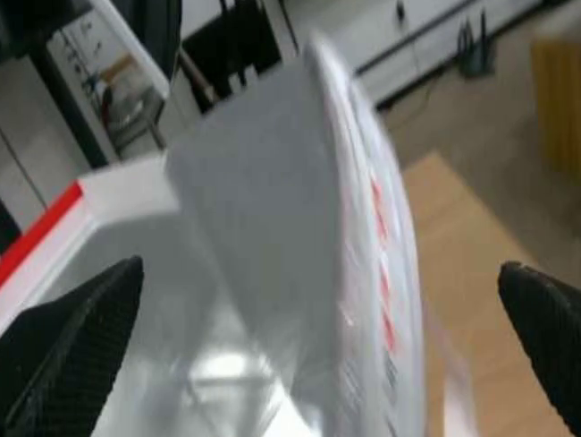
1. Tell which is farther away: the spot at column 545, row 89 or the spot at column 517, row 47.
the spot at column 517, row 47
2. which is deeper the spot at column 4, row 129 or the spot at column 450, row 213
the spot at column 4, row 129
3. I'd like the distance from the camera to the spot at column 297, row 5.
100.5in
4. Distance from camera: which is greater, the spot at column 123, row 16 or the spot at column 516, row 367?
the spot at column 123, row 16
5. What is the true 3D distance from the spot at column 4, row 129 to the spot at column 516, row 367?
40.4in
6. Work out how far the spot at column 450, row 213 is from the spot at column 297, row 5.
85.8in
